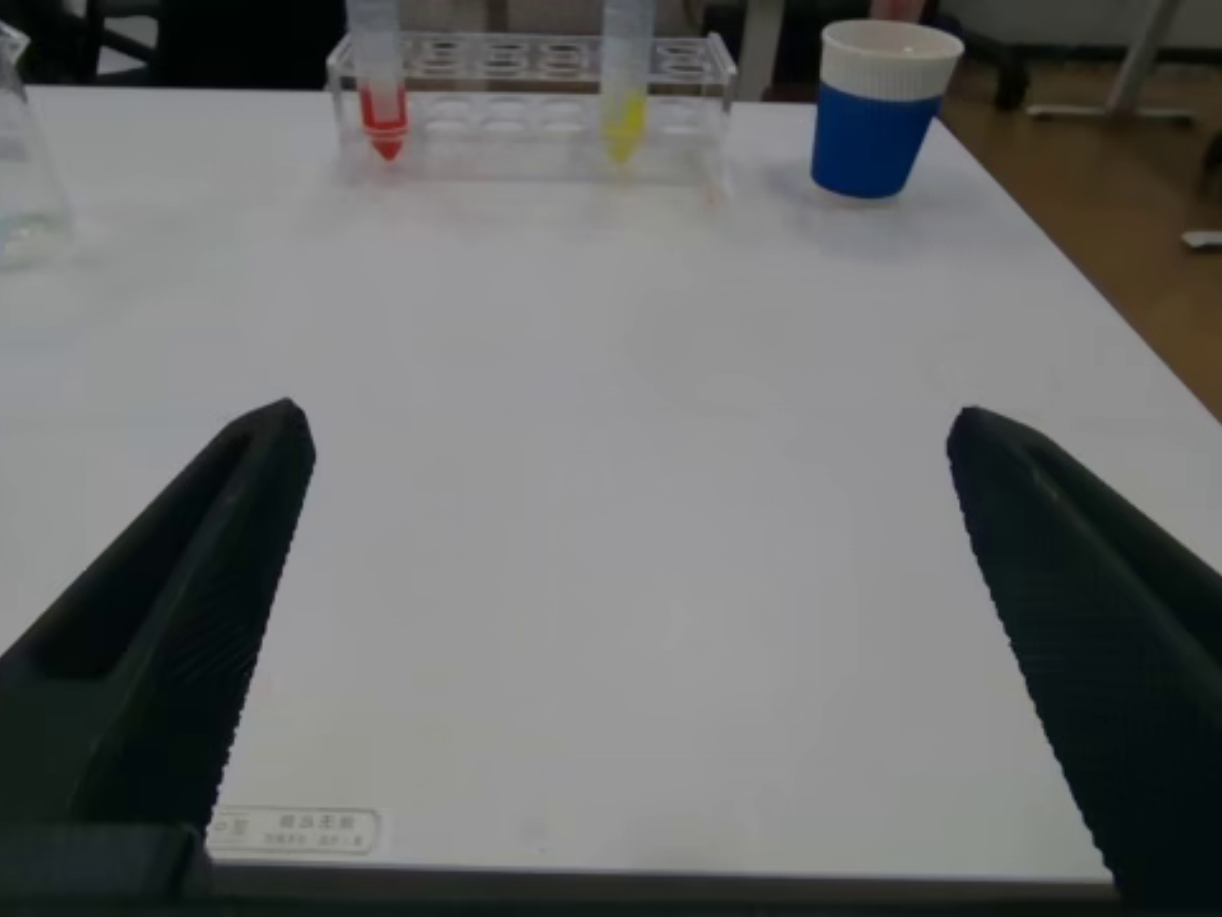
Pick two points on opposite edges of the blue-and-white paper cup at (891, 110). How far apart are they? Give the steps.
Real span ≈ 6.7 cm
Edge pixels: (817, 104), (936, 114)
Apparent span = √((936 - 817)² + (114 - 104)²) = 119 px
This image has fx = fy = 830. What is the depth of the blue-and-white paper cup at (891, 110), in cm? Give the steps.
Distance from the camera = focal length × real span / apparent span = 830 × 6.7 / 119 = 46.7 cm
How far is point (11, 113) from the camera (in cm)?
40.2
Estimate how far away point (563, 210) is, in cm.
49.7
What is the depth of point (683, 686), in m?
0.258
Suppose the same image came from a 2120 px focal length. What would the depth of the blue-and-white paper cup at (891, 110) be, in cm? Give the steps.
Distance from the camera = focal length × real span / apparent span = 2120 × 6.7 / 119 = 119.4 cm
